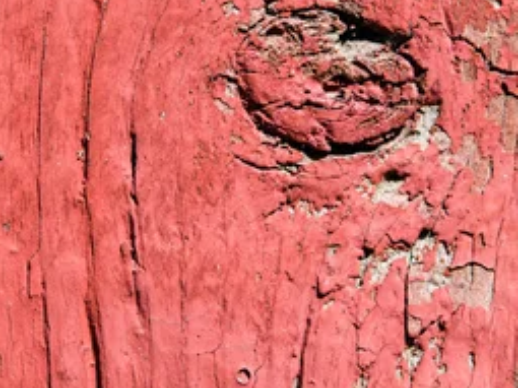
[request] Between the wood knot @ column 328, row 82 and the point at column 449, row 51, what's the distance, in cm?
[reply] 2.1 centimeters
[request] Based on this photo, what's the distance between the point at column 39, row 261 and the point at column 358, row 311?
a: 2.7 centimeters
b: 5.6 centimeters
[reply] b
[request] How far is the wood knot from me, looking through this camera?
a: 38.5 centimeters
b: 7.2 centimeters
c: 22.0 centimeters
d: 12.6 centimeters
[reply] c
